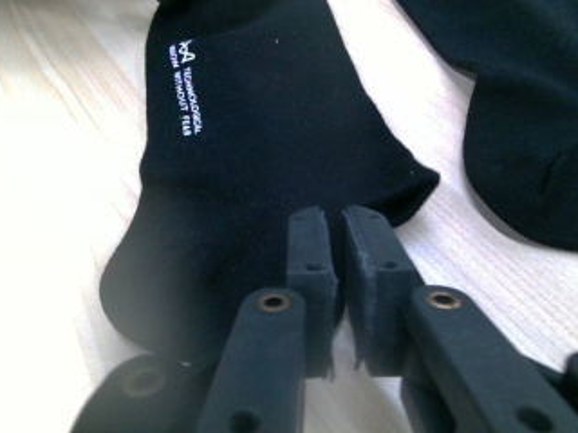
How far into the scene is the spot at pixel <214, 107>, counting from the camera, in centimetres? 14
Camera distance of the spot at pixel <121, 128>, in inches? 6
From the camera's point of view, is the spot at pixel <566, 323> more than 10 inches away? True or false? false
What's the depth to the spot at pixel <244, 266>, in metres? 0.10
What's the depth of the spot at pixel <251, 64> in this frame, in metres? 0.16
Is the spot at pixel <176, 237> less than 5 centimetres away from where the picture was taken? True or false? false
